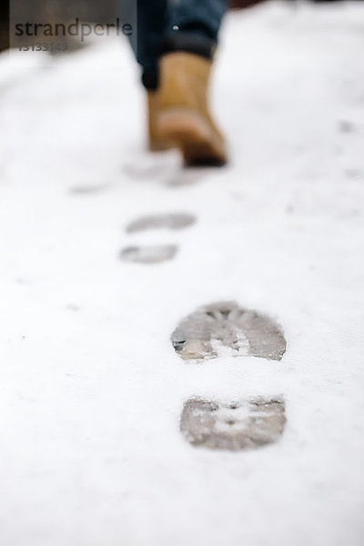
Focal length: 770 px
The segment joining the deep footprint @ (227, 334) and the footprint in snow @ (229, 342) has a length of 0.014 metres.
The depth of the boot sole @ (191, 136) is 1.288 metres.
Looking through the camera, the footprint in snow @ (229, 342) is about 0.899 metres away.
The depth of the tan leather boot @ (188, 109) is 1.282 metres.
Relative to the camera, the deep footprint @ (227, 334) sits at a depth of 0.909 metres.
The footprint in snow @ (229, 342) is approximately 0.123 metres in width.
